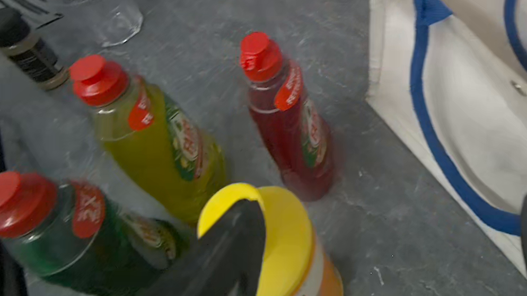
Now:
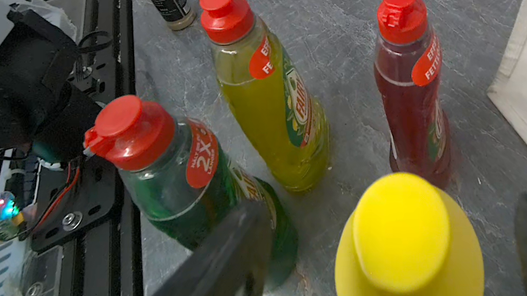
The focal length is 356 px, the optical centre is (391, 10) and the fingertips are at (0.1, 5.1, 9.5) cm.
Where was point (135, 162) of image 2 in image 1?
[19, 229]
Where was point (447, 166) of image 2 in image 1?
[331, 167]
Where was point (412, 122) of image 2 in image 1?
[283, 139]
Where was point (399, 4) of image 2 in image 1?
[254, 51]
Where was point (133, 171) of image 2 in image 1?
[18, 236]
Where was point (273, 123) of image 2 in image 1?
[160, 165]
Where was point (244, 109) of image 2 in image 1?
[129, 160]
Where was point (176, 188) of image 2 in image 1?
[64, 242]
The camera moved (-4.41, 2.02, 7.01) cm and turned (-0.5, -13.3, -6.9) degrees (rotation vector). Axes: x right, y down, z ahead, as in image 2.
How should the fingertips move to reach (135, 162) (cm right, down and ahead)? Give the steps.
In image 1: (19, 229)
Lens distortion: small, but non-square pixels can throw off triangulation
Estimated depth ≈ 17.5 cm
Right of the camera ≈ -12.6 cm
Down from the camera ≈ 7.0 cm
Offset = (right, down, depth) − fingertips = (-12.6, 7.0, 17.5) − (0.1, 5.1, 9.5) = (-12.7, 1.9, 8.0) cm
If I closed now, would that point be between the fingertips? no
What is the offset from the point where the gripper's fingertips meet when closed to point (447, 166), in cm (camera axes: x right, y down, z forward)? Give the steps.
In image 1: (331, 167)
Lens distortion: small
With the camera's turn undone = (331, 167) rotated by (0.5, 13.3, 6.9) degrees = (396, 157)
Shift in x = 396 − 447 = -51 px
Pixels from centre = 396 − 391 = 5 px
Depth = (focal length × move right − pixels from centre × move ahead) / shift = (356 × (-4.41) − 5 × 7.01) / (-51) = (-1569.96 − 35.05) / (-51) = -1605.01 / (-51) = 31.5 cm
Right of the camera ≈ 5.0 cm
Down from the camera ≈ 12.9 cm
Offset = (right, down, depth) − fingertips = (5.0, 12.9, 31.5) − (0.1, 5.1, 9.5) = (4.9, 7.8, 22.0) cm
If I closed now, would that point be between the fingertips? no
